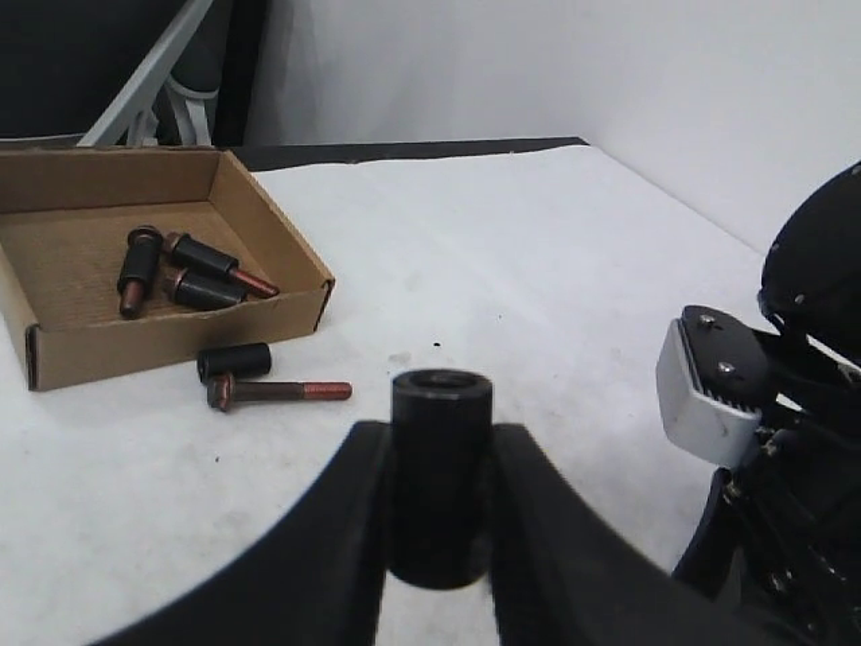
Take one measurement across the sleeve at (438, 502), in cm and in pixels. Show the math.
True size ≈ 3.6 cm
Opposite edges: (436, 589), (443, 369)
Size in pixels = √((443 - 436)² + (589 - 369)²) = 220 px
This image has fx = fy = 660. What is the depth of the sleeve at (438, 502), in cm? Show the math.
Depth = focal length × true size / size in pixels = 660 × 3.6 / 220 = 10.8 cm
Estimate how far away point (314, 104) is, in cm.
131.5
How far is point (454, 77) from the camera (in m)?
1.014
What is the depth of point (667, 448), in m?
0.414
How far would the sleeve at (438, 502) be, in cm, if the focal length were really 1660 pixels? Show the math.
Depth = focal length × true size / size in pixels = 1660 × 3.6 / 220 = 27.2 cm
